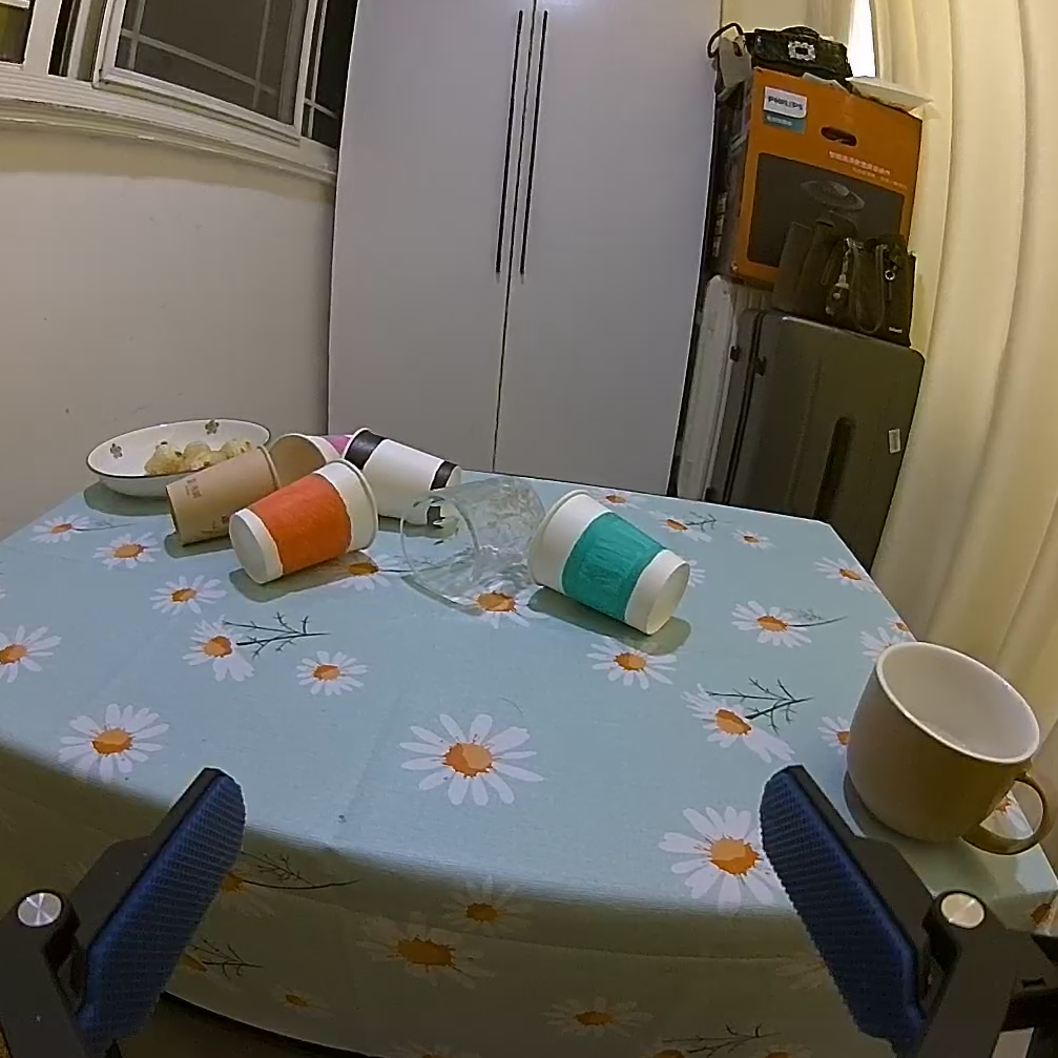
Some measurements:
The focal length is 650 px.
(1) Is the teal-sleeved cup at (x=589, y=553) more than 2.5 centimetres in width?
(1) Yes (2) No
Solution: 1
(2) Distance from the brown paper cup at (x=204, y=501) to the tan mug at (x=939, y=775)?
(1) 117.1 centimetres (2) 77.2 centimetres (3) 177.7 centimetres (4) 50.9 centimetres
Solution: 4
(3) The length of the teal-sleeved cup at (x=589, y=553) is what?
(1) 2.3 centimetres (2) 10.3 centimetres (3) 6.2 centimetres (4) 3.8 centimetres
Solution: 2
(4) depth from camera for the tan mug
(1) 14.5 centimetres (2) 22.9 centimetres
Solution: 2
